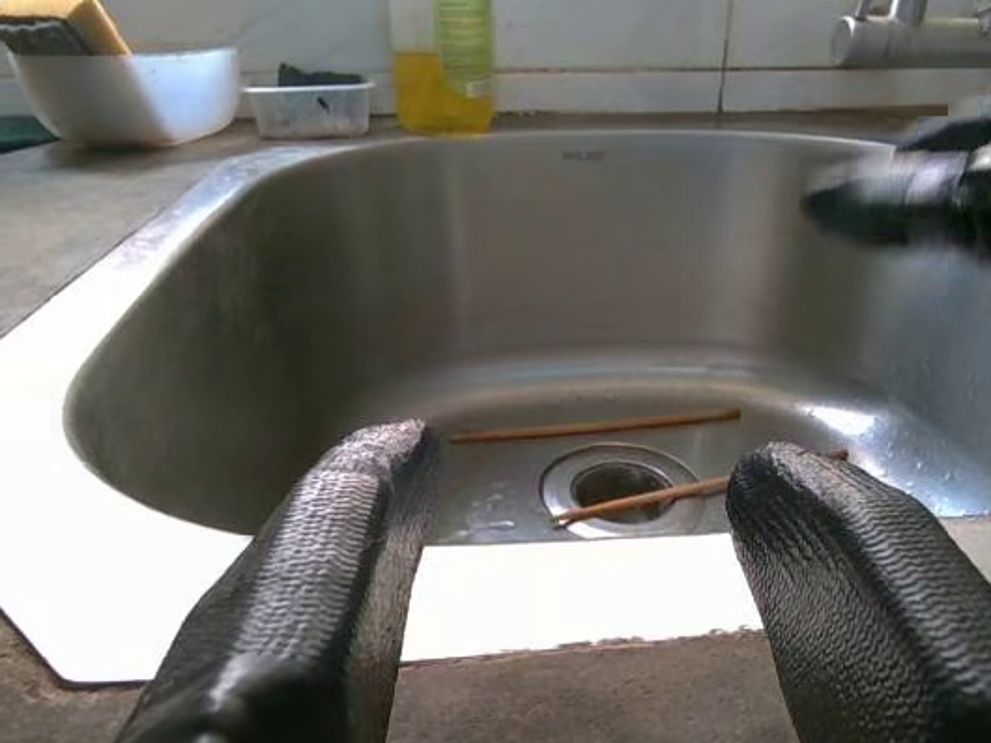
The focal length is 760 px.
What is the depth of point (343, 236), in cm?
48.1
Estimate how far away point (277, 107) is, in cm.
48.8
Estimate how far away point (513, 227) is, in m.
0.556
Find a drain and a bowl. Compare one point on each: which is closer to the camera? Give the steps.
Drain: pixel (597, 474), depth ≈ 52.4 cm
Bowl: pixel (148, 100), depth ≈ 45.1 cm
Comparison: 45.1 < 52.4
Closer: bowl
